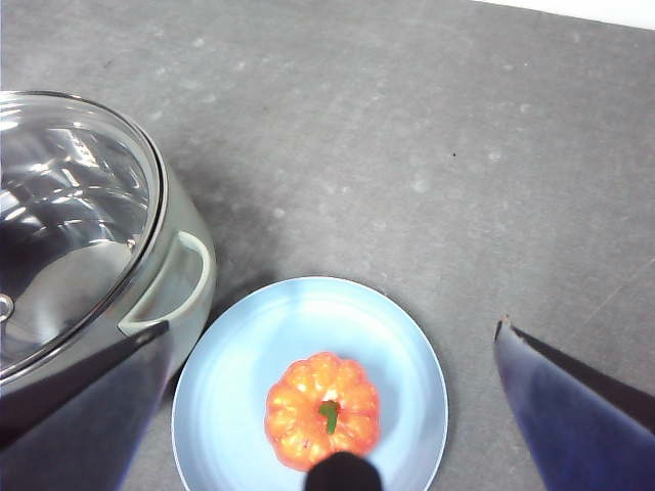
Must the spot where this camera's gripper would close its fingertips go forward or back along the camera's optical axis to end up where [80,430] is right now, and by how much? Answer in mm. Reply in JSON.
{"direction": "back", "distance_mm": 47}

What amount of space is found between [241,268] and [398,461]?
0.211 metres

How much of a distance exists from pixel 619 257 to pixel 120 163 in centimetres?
43.5

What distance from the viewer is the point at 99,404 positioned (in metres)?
0.093

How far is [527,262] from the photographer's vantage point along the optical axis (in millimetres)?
417

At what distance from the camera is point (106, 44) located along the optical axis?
62.6cm

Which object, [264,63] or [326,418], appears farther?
[264,63]

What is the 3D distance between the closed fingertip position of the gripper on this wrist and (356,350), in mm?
254

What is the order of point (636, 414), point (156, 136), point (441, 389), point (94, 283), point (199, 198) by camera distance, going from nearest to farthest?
point (636, 414) < point (441, 389) < point (94, 283) < point (199, 198) < point (156, 136)

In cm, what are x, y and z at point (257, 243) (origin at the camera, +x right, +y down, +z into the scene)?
(-7.5, 0.0, 44.2)

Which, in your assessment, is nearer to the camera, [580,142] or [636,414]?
[636,414]

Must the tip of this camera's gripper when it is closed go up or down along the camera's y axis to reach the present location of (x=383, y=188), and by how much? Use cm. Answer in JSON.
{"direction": "up", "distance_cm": 8.3}

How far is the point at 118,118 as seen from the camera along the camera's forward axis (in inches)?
13.61

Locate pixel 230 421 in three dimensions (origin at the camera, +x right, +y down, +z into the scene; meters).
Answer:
(-0.080, 0.136, 0.354)

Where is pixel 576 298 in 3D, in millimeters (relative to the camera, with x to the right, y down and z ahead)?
(206, 46, 396)

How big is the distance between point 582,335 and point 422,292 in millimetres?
133

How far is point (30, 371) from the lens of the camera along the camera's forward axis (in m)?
0.246

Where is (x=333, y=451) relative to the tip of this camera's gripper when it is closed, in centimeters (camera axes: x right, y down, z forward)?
(-0.2, 10.5, 15.9)

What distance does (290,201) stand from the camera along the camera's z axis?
0.469 meters

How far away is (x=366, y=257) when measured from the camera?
16.91 inches

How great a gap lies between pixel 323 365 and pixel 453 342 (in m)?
0.123

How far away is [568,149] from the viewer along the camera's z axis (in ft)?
1.590

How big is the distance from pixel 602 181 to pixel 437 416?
11.64 inches

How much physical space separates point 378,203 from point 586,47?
353 mm

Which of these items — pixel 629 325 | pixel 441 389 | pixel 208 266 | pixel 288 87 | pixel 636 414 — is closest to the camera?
pixel 636 414

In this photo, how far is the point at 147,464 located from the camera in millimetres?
346
